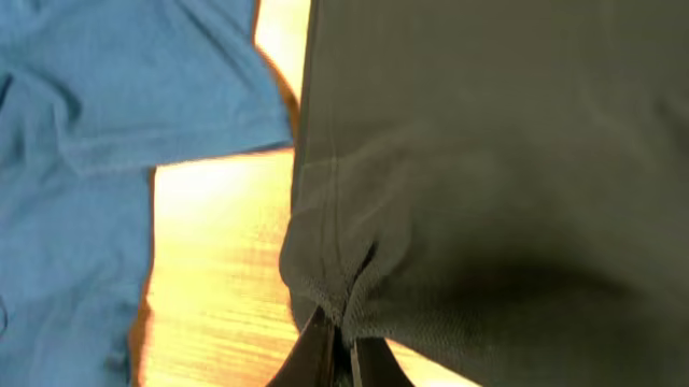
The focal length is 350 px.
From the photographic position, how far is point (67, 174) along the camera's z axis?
0.835 feet

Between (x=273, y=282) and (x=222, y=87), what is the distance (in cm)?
15.8

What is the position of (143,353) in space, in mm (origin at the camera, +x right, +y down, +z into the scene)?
(-172, 136, 295)

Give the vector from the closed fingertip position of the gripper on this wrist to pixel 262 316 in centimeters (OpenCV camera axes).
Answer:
(-7.0, 7.1, 20.2)

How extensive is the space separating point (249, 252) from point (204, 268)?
3.9cm

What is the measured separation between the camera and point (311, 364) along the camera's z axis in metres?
0.062

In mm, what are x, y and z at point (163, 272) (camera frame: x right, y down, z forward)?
(-148, 64, 283)

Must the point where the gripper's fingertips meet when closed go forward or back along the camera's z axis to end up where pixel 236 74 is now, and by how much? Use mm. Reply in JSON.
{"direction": "forward", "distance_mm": 144}

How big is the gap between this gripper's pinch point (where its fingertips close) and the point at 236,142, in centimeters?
18.9

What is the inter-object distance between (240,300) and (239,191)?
3.66 inches

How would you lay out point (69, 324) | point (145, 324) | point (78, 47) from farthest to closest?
point (145, 324) → point (69, 324) → point (78, 47)

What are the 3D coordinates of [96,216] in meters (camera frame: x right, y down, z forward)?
(-0.191, 0.017, 0.265)

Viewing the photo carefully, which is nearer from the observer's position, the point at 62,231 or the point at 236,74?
the point at 236,74

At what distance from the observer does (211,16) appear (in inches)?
9.25

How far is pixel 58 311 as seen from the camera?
0.265m

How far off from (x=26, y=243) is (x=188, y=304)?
0.128m

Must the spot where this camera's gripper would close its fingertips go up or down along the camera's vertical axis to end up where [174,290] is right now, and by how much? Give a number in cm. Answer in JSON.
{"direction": "down", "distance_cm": 4.6}

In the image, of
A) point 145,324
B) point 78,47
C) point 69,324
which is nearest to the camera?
point 78,47

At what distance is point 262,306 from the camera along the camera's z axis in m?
0.295

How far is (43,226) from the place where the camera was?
0.860 feet

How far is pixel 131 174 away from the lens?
262 mm

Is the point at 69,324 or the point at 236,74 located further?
the point at 69,324

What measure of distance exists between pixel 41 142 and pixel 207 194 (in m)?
0.119

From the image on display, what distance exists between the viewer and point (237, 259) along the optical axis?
0.938 feet

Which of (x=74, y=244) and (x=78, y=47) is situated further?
(x=74, y=244)

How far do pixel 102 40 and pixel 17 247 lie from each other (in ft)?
0.556

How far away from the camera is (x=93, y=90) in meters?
0.246
